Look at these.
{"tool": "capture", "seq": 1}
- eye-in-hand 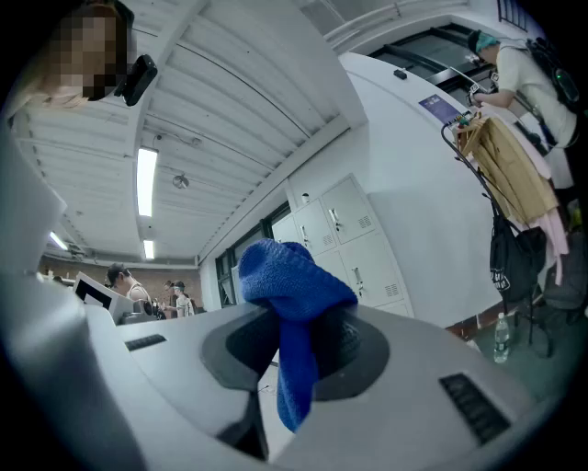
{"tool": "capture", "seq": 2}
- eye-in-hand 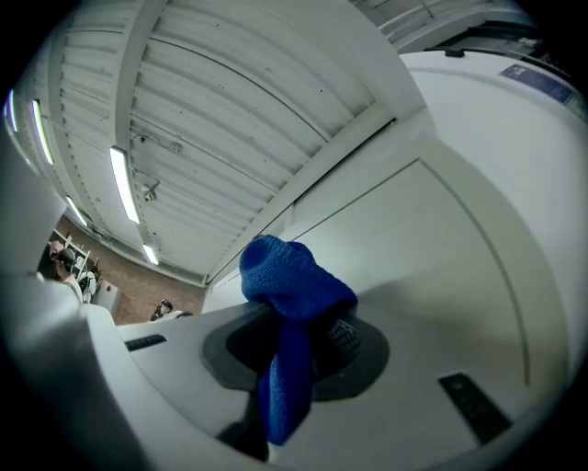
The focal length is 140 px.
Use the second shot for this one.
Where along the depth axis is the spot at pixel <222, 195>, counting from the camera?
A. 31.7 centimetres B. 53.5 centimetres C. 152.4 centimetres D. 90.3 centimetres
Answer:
C
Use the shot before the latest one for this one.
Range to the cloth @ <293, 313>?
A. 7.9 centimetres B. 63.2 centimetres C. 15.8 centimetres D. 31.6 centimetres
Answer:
A
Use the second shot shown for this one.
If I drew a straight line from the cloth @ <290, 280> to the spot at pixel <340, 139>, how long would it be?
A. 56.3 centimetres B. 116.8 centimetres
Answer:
B
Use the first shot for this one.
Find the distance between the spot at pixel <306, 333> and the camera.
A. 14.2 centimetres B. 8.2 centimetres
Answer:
B
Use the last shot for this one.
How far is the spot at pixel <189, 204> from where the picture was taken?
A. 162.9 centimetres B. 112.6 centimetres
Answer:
A
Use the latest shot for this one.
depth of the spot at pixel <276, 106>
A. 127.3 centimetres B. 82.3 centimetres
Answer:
B
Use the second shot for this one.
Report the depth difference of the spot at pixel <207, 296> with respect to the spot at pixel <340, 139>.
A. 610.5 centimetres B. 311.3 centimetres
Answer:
B
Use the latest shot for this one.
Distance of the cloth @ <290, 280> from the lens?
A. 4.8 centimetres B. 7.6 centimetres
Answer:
B
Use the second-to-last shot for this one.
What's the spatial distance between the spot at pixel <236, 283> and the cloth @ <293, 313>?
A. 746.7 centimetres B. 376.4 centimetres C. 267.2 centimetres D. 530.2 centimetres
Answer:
B
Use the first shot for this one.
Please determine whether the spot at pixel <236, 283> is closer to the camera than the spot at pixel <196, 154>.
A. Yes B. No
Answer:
B
